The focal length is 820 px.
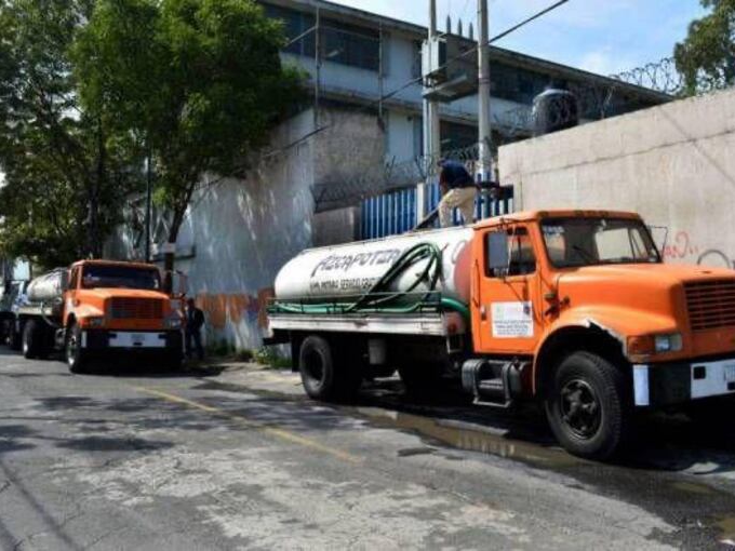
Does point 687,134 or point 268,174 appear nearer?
point 687,134

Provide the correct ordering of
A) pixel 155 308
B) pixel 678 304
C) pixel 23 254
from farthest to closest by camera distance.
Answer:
pixel 23 254 > pixel 155 308 > pixel 678 304

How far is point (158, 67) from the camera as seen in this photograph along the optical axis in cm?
1822

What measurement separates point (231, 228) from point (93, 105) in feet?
16.9

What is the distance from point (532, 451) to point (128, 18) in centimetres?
1426

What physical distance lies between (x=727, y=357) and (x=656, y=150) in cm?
400

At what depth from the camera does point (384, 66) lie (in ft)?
93.9

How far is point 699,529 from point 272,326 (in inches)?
350

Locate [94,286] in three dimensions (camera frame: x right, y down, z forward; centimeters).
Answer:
(-602, 25, 1828)

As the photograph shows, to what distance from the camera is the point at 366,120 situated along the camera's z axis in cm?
1927

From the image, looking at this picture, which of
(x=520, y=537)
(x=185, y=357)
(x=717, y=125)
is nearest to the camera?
(x=520, y=537)

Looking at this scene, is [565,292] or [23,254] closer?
[565,292]

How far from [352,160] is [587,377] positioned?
12.3 metres

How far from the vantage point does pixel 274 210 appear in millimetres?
20204

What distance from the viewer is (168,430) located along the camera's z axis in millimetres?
9468

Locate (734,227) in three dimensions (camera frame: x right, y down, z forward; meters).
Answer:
(4.35, -0.57, 9.72)

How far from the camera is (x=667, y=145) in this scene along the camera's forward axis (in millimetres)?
10466

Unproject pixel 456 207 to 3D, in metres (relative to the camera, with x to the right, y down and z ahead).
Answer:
(1.22, -0.92, 11.22)

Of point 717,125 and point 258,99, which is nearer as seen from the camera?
point 717,125

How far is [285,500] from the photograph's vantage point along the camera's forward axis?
627 cm

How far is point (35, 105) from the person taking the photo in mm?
24035

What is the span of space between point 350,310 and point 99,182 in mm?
16916

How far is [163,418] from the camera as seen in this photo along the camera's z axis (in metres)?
10.4
